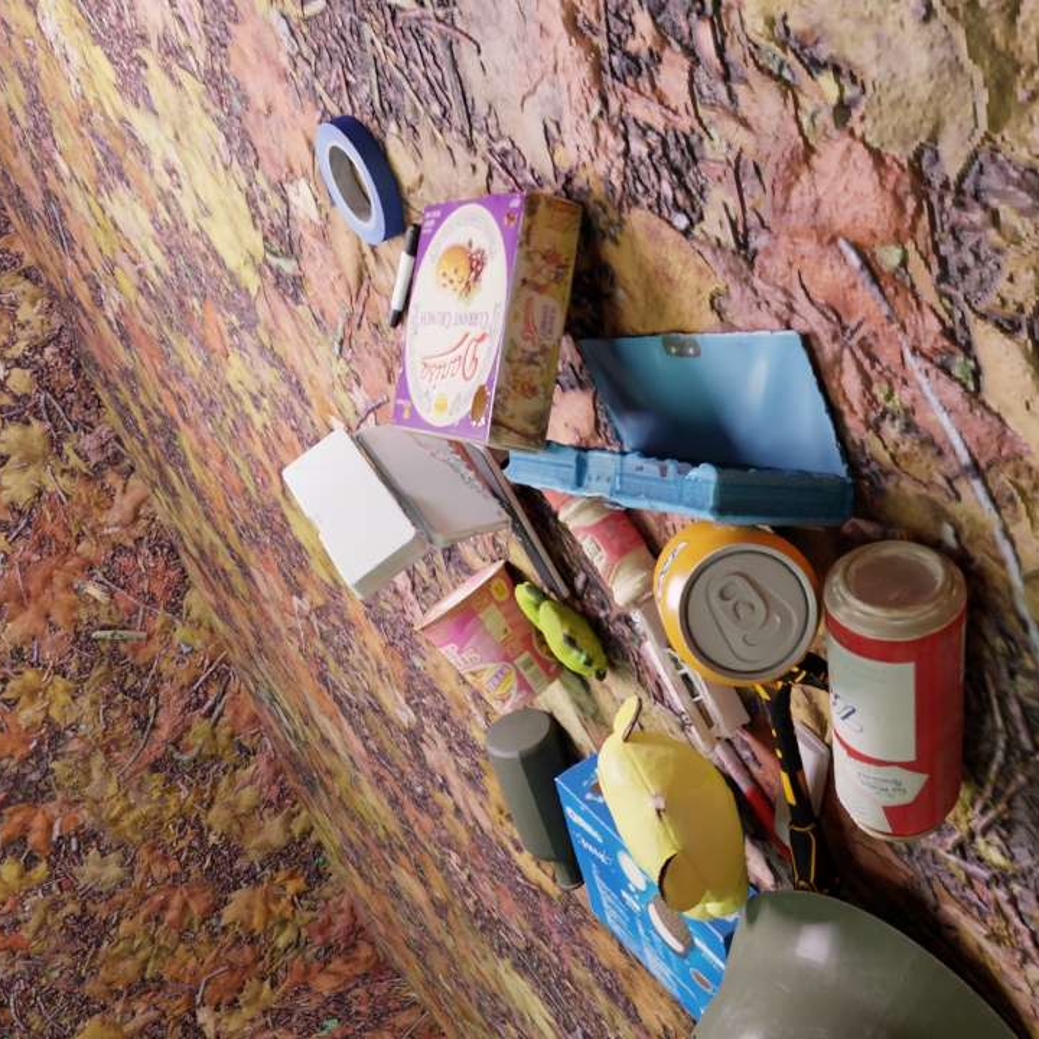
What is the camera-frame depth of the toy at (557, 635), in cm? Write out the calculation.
Opposite edges: (521, 582), (603, 679)
Physical span across the view ≈ 10.3 cm
Apparent span = √((603 − 521)² + (679 − 582)²) = 127 px
Focal length ≈ 1320 px
Depth = focal length × physical span / apparent span = 1320 × 10.3 / 127 = 107.1 cm
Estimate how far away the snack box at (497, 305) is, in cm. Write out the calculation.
Opposite edges: (506, 193), (464, 442)
Physical span across the view ≈ 15.4 cm
Apparent span = √((506 − 464)² + (442 − 193)²) = 253 px
Depth = focal length × physical span / apparent span = 1320 × 15.4 / 253 = 80.3 cm
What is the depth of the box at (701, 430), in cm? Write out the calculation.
Opposite edges: (507, 463), (849, 472)
Physical span across the view ≈ 19.1 cm
Apparent span = √((849 − 507)² + (472 − 463)²) = 342 px
Depth = focal length × physical span / apparent span = 1320 × 19.1 / 342 = 73.7 cm
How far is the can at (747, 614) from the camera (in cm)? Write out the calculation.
Opposite edges: (655, 601), (819, 602)
Physical span across the view ≈ 8.7 cm
Apparent span = √((819 − 655)² + (602 − 601)²) = 164 px
Depth = focal length × physical span / apparent span = 1320 × 8.7 / 164 = 70.0 cm
